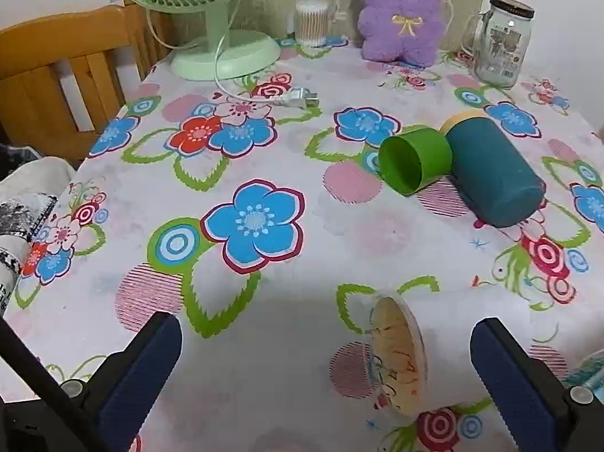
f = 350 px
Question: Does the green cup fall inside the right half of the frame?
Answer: yes

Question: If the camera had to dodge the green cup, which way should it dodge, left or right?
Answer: left

